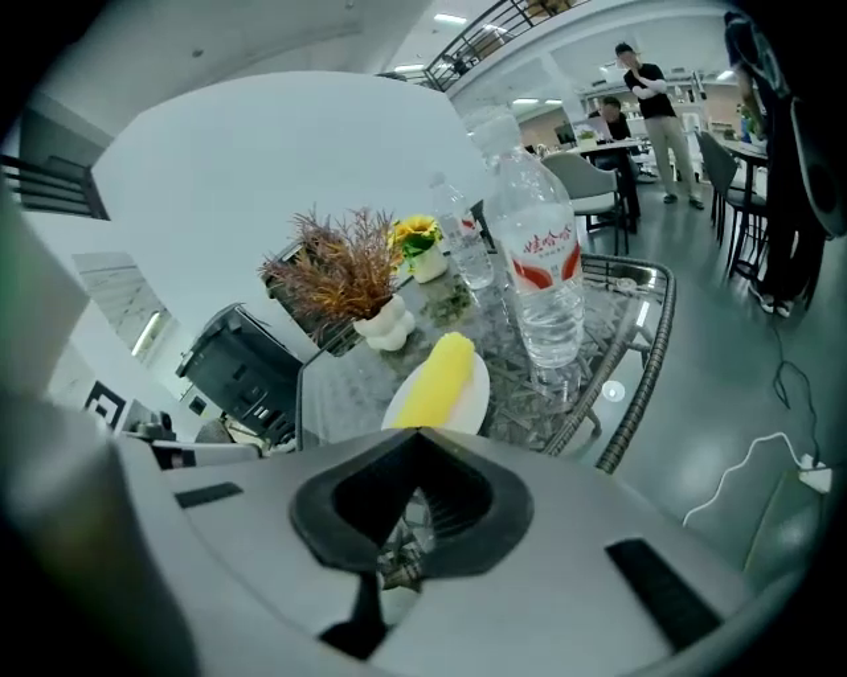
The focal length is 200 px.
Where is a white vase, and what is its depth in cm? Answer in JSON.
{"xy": [387, 332], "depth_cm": 34.9}
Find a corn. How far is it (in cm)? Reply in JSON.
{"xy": [447, 368], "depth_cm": 22.3}
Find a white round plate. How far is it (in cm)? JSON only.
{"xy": [471, 405], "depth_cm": 21.2}
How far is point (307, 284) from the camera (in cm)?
26.8
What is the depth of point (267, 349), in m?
1.19
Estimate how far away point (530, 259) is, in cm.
12.6
